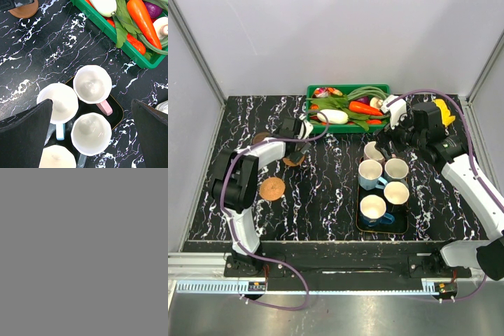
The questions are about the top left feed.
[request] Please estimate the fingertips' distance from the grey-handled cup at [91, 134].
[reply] My estimate: 6.9 inches.
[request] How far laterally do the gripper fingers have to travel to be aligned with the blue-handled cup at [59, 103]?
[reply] Maybe 2.7 inches to the left.
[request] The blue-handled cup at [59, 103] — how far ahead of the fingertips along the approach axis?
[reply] Something like 2.9 inches.
